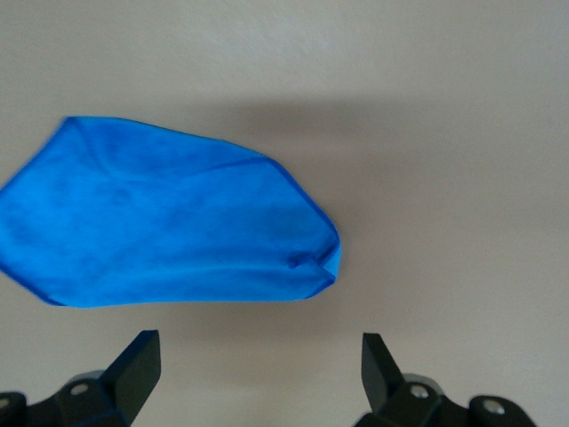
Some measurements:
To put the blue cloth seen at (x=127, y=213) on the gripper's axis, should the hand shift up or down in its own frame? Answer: To aim directly at the blue cloth seen at (x=127, y=213), the end effector must shift, in its own frame, up.
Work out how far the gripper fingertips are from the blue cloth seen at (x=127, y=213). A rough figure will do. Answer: The blue cloth lies roughly 24 centimetres from the fingertips.
